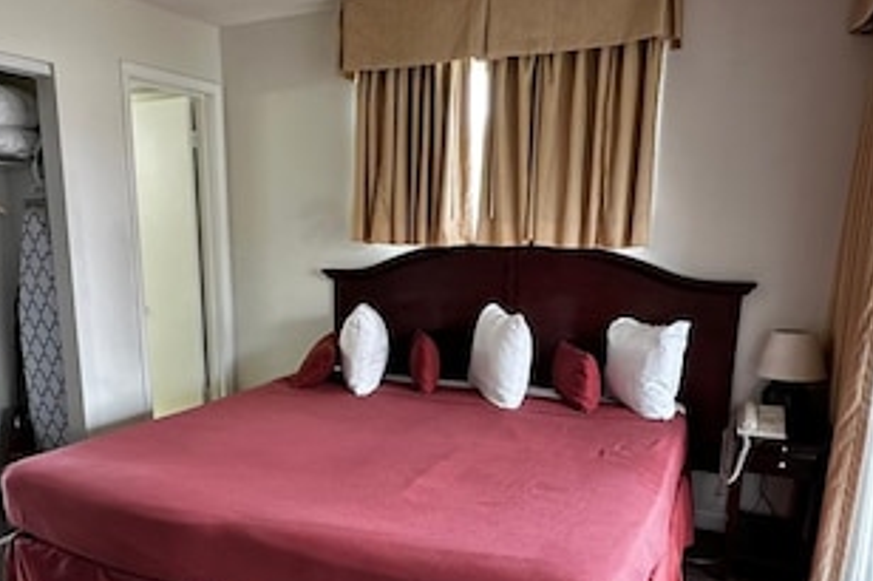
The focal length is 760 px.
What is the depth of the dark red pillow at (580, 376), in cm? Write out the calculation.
Endpoints: (577, 347), (577, 410)
Physical size ~ 26.9 cm
Apparent size = 410 - 347 = 63 px
Distance from the camera = focal length * physical size / apparent size = 760 * 26.9 / 63 = 324.5 cm
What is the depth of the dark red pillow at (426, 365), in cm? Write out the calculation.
Endpoints: (423, 330), (423, 392)
Physical size ~ 28.7 cm
Apparent size = 392 - 330 = 62 px
Distance from the camera = focal length * physical size / apparent size = 760 * 28.7 / 62 = 351.8 cm
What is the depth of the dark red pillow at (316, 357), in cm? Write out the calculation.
Endpoints: (335, 334), (296, 386)
Physical size ~ 31.1 cm
Apparent size = sqrt((335 - 296)**2 + (386 - 334)**2) = 65 px
Distance from the camera = focal length * physical size / apparent size = 760 * 31.1 / 65 = 363.6 cm
